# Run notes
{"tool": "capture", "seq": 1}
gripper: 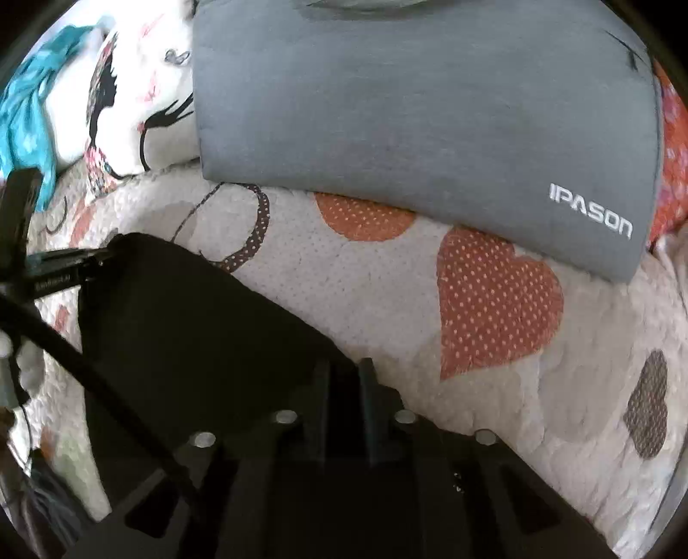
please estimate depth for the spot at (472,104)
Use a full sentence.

From the viewpoint of this photo, the spot at (472,104) is 4.1 inches away.

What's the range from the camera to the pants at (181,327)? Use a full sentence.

From the lens, the pants at (181,327) is about 5.7 inches away.

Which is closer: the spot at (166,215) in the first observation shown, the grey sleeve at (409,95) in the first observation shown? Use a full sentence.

Measured from the camera, the closer of the spot at (166,215) in the first observation shown and the grey sleeve at (409,95) in the first observation shown is the grey sleeve at (409,95) in the first observation shown.

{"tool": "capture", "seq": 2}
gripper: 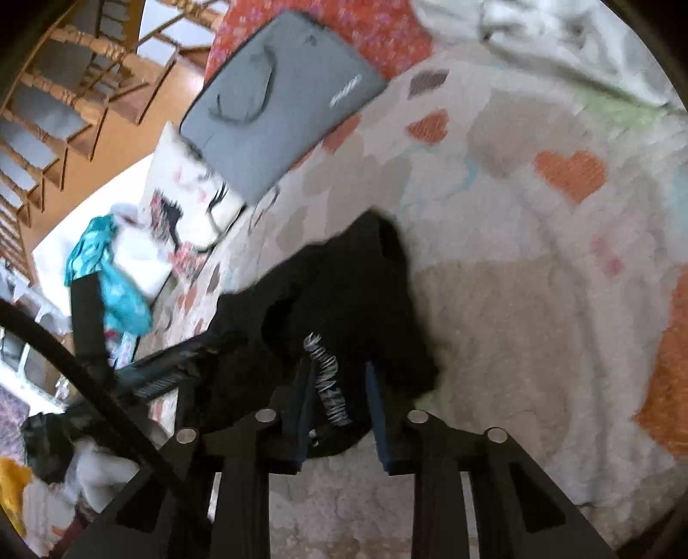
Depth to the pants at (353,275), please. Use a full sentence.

The range from the camera to the pants at (353,275) is 6.0 inches.

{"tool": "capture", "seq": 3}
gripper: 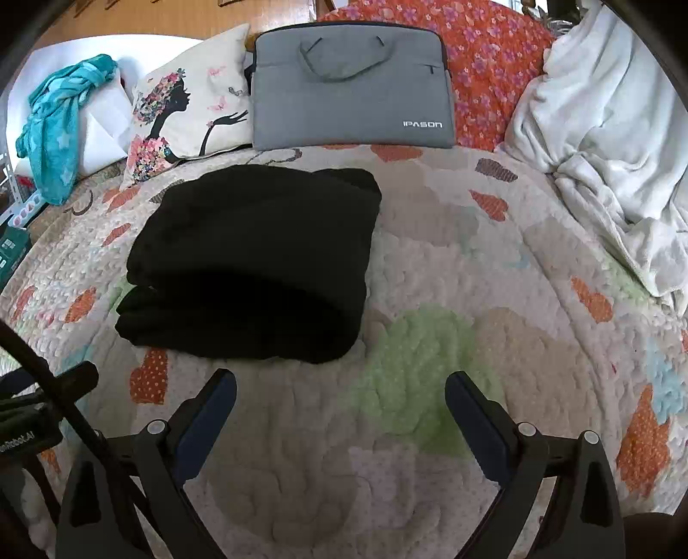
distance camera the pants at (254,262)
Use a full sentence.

The pants at (254,262) is at a depth of 4.9 inches.

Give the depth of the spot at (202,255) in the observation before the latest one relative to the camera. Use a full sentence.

The range from the camera to the spot at (202,255) in the observation before the latest one is 24.3 inches.

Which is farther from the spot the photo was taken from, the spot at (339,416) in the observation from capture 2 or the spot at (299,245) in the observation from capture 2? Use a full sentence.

Of the spot at (339,416) in the observation from capture 2 and the spot at (299,245) in the observation from capture 2, the more distant from the viewpoint is the spot at (299,245) in the observation from capture 2.

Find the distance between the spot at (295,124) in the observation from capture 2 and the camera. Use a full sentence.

The spot at (295,124) in the observation from capture 2 is at a depth of 16.1 inches.

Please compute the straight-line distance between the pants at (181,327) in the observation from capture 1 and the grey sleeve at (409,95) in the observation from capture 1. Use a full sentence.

From the pants at (181,327) in the observation from capture 1 to the grey sleeve at (409,95) in the observation from capture 1 it is 7.7 inches.

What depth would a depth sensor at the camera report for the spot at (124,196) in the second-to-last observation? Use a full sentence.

The depth of the spot at (124,196) in the second-to-last observation is 27.7 inches.

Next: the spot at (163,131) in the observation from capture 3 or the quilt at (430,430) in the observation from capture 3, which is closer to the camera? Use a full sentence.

Looking at the spot at (163,131) in the observation from capture 3 and the quilt at (430,430) in the observation from capture 3, the camera sits closer to the quilt at (430,430) in the observation from capture 3.

